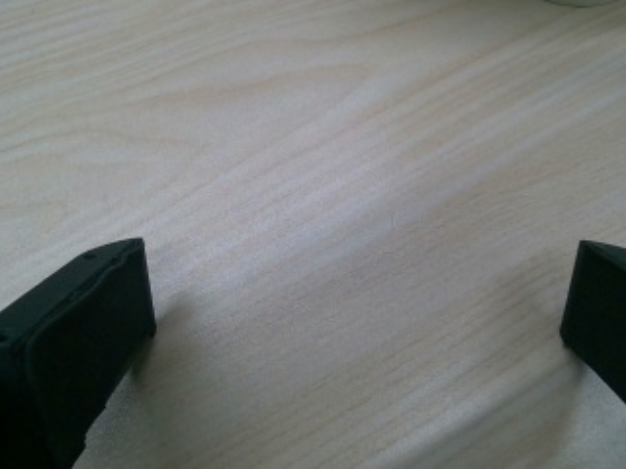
Input: What is the depth value of the spot at pixel column 18, row 73 in m?
Output: 0.13
Input: How far does the camera sit from the spot at pixel column 171, row 339 in m?
Output: 0.10
Input: closer to camera: the spot at pixel column 94, row 391 or the spot at pixel column 312, row 81?
Output: spot at pixel column 94, row 391
Input: Identify the one closer to the camera: the spot at pixel column 85, row 294 or the spot at pixel column 501, row 67.
Output: spot at pixel column 85, row 294
Input: how far away is the spot at pixel column 587, row 124 from the camera in this shot
Measure in m.
Output: 0.12
